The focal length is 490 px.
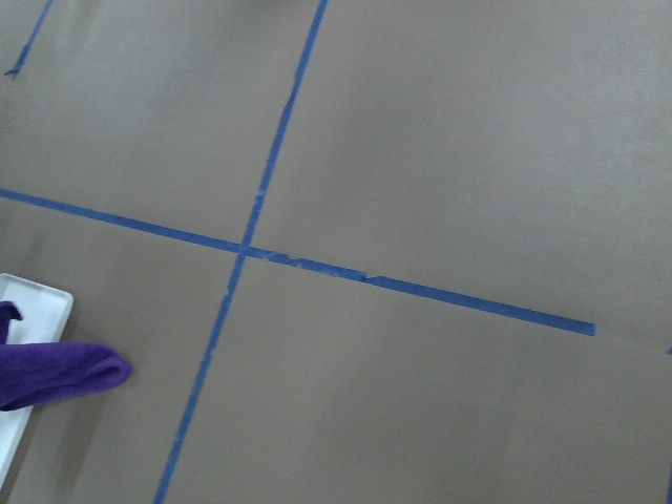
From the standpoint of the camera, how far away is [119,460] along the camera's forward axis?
462 mm

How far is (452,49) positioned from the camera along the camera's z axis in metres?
0.492

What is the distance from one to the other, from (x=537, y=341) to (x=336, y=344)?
170 millimetres

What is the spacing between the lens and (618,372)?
380 millimetres

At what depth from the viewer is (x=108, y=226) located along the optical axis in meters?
0.537

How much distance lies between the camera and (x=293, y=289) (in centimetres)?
46.4

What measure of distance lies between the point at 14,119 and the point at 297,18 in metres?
0.386

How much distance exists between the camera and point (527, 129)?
45.0 centimetres

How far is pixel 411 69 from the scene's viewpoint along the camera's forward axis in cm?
49.7

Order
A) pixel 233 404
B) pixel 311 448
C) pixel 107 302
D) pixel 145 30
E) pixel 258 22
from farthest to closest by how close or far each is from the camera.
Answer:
pixel 145 30
pixel 258 22
pixel 107 302
pixel 233 404
pixel 311 448

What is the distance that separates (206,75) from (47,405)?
0.395 metres

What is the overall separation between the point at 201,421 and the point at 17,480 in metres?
0.208

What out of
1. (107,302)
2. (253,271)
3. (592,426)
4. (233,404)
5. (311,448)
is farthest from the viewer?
(107,302)

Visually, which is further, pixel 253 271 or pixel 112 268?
pixel 112 268

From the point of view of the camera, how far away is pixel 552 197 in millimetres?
428

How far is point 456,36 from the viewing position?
0.495 metres

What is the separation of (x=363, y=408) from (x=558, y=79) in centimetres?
35.3

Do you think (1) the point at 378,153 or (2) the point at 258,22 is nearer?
(1) the point at 378,153

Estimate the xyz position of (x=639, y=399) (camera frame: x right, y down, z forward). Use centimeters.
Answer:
(23.2, 11.5, 37.1)

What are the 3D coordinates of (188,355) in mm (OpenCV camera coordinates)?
(-145, 102, 473)

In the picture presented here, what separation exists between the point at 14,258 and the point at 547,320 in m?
0.570

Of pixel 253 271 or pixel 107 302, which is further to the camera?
pixel 107 302

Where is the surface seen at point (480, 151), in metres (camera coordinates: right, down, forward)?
(0.134, -0.093, 0.456)
